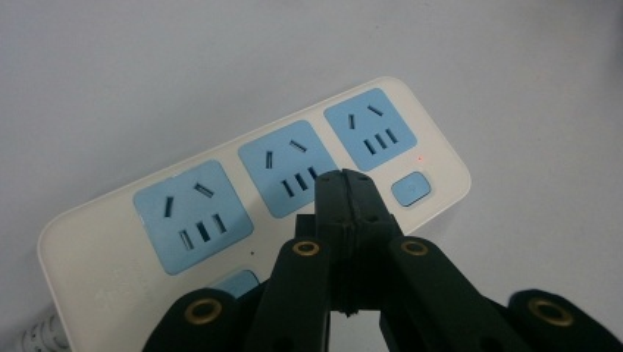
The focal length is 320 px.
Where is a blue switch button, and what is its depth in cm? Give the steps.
Position in the image: (410, 189)
Edges: (404, 178), (419, 200)
Size in the image = √((419 - 404)² + (200 - 178)²) = 27 px
Actual size ≈ 1.1 cm
Depth = focal length · actual size / size in the image = 320 · 1.1 / 27 = 13.0 cm
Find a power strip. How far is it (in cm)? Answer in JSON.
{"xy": [221, 213], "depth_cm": 12.0}
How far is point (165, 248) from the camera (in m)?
0.112
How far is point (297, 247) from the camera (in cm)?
7.2
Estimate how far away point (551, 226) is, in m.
0.182
